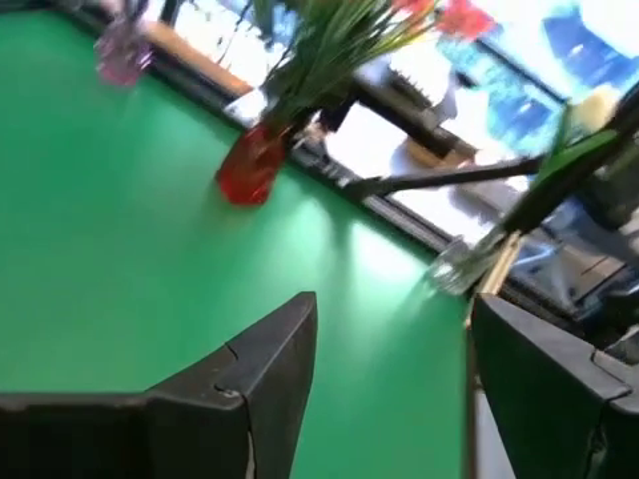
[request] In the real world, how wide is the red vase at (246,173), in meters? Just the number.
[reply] 0.061
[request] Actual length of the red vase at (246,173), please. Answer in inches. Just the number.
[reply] 3.9
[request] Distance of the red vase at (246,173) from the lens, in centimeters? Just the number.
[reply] 49.7
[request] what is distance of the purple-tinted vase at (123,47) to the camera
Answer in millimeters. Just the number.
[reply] 529
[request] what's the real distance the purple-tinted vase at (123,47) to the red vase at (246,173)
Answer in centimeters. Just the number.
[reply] 23.2
